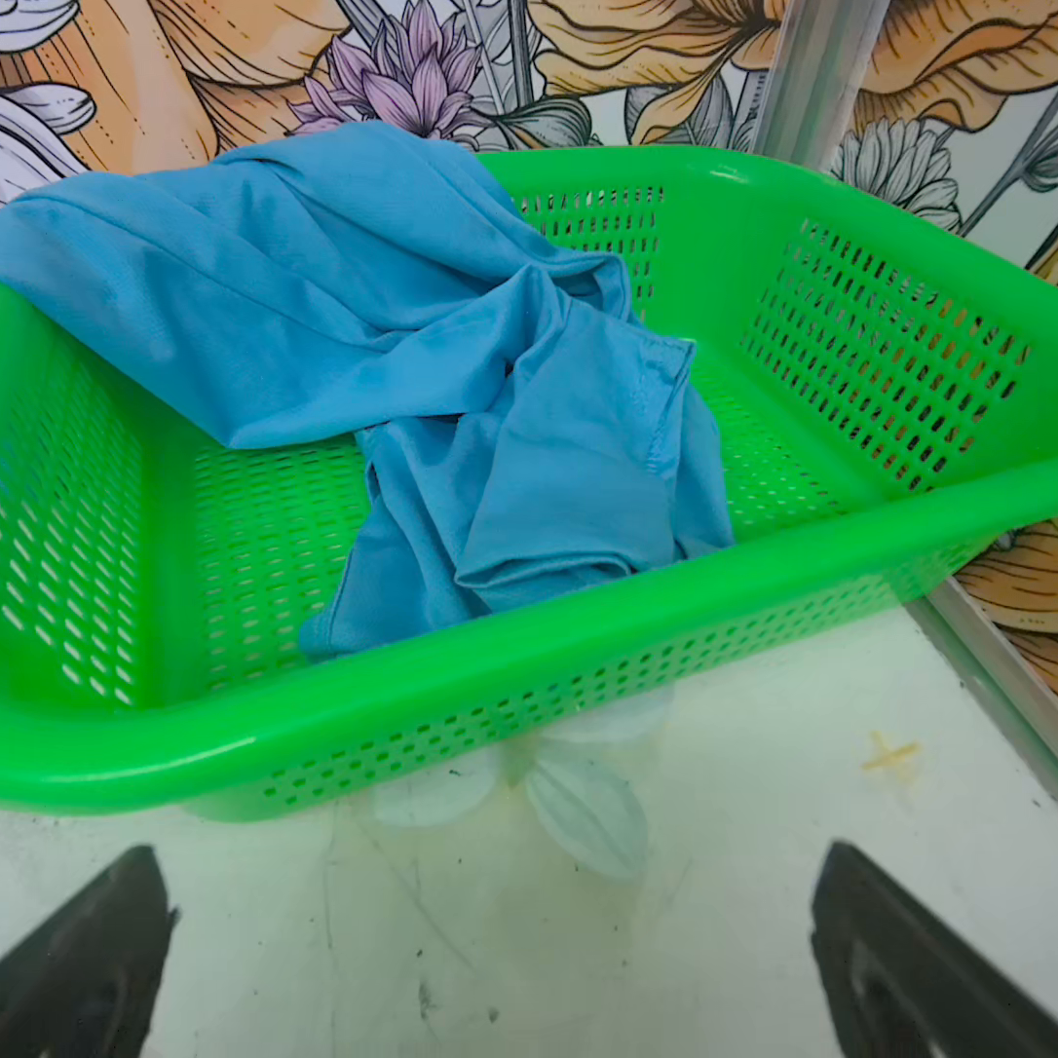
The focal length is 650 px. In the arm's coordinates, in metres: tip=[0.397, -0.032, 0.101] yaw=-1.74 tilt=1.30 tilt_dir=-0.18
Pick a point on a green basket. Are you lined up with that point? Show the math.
Green basket: pixel (82, 573)
Going straight down, the gripper lands at: (470, 1042)
Error right in the picture ≈ -0.118 m
Error up in the picture ≈ 0.098 m
Picture right, in the arm's axes = (cos(yaw), sin(yaw)) = (cos(-1.74), sin(-1.74)) = (-0.168, -0.986)
Picture up, in the arm's axes = (-sin(yaw), cos(yaw)) = (0.986, -0.168)
Move = error right * picture right + error up * picture up = -0.118 * (-0.168, -0.986) + 0.098 * (0.986, -0.168) = (0.116, 0.100) m
New position = tip + move = (0.397, -0.032) + (0.116, 0.100) = (0.513, 0.068) m
Distance to move = sqrt(0.116^2 + 0.100^2) = 0.153 m
Lined up (within 0.02 m)? 0.153 >= 0.02, so no
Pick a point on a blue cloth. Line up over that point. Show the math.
Blue cloth: pixel (322, 288)
Going straight down, the gripper lands at: (470, 1042)
Error right in the picture ≈ -0.074 m
Error up in the picture ≈ 0.259 m
Picture right, in the arm's axes = (cos(yaw), sin(yaw)) = (cos(-1.74), sin(-1.74)) = (-0.168, -0.986)
Picture up, in the arm's axes = (-sin(yaw), cos(yaw)) = (0.986, -0.168)
Move = error right * picture right + error up * picture up = -0.074 * (-0.168, -0.986) + 0.259 * (0.986, -0.168) = (0.268, 0.029) m
New position = tip + move = (0.397, -0.032) + (0.268, 0.029) = (0.665, -0.003) m
Distance to move = sqrt(0.268^2 + 0.029^2) = 0.270 m
Lined up before the move (within 0.02 m)? 0.270 >= 0.02, so no
